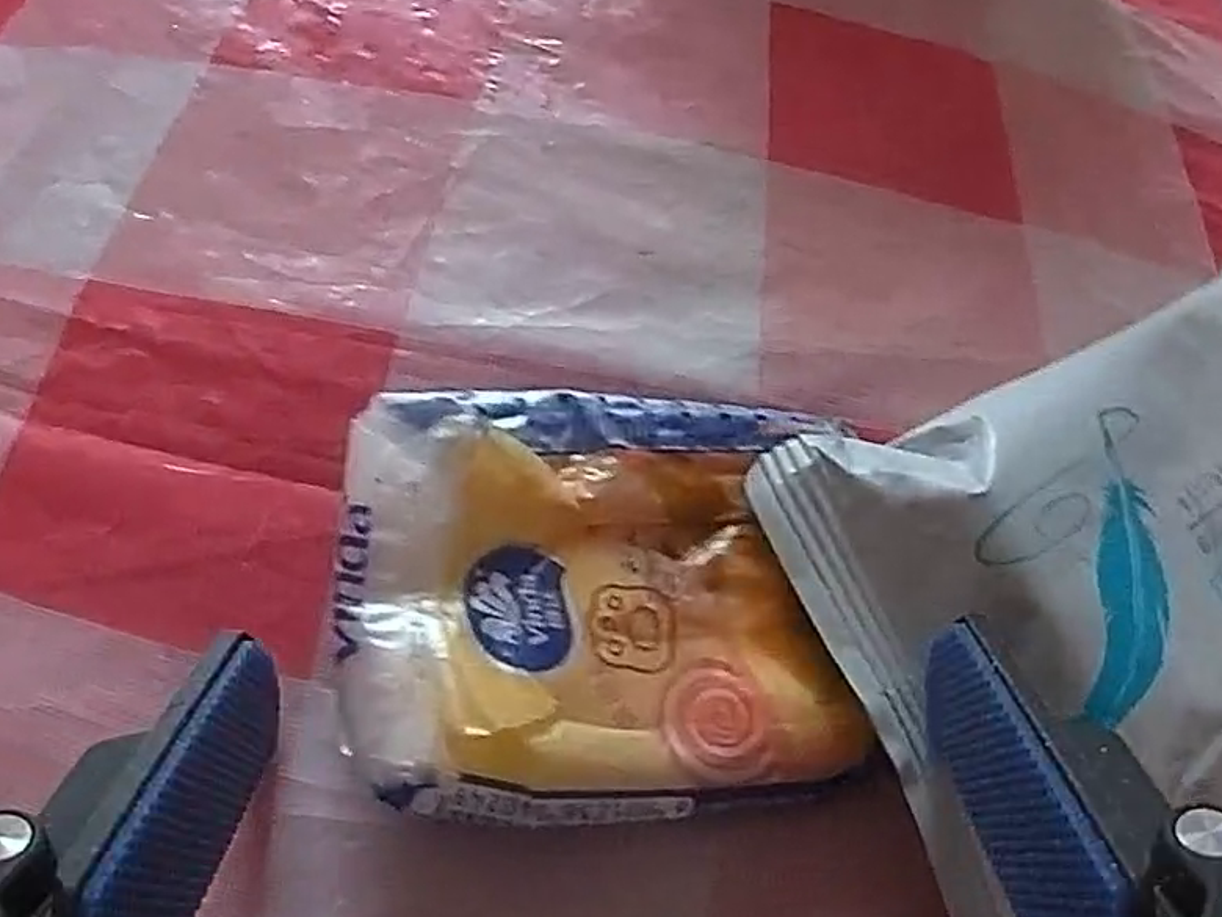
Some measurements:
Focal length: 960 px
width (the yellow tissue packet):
6.1cm
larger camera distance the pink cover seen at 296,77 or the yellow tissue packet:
the pink cover
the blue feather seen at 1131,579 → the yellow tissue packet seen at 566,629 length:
7.9cm
